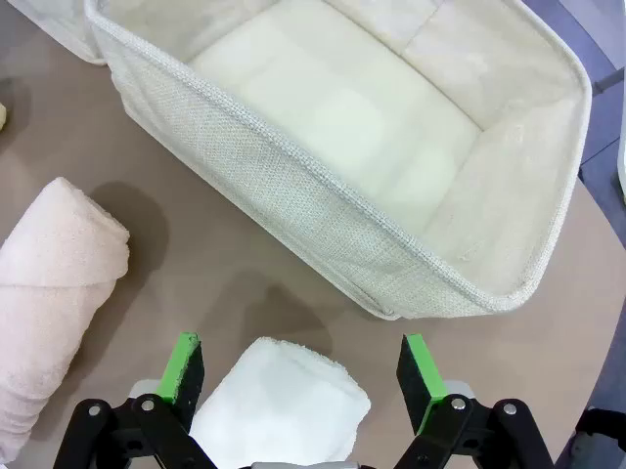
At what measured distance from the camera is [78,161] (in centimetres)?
22.3

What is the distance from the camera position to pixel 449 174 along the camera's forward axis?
0.283 m

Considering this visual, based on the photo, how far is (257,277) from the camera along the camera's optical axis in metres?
0.241

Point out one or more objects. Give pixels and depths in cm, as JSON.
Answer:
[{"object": "pink towel", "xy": [49, 294], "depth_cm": 15.1}]

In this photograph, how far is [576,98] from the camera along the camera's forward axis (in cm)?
20.0

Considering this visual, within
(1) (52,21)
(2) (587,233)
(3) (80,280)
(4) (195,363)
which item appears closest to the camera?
(4) (195,363)

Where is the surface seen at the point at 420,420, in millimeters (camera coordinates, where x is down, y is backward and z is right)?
(62, -108, 37)

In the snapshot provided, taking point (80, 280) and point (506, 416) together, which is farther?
point (80, 280)

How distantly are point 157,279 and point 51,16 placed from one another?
0.230 m

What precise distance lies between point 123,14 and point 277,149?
0.148 metres

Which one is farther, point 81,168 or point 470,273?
point 81,168

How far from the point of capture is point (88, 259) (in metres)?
0.166

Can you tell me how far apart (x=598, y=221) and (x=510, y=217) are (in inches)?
10.30

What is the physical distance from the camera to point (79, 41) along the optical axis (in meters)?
0.212

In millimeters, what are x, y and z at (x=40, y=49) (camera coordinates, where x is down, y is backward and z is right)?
(-179, -222, -254)

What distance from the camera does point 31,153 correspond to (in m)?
0.214

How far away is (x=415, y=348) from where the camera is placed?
0.414 ft

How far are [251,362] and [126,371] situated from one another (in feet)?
0.360
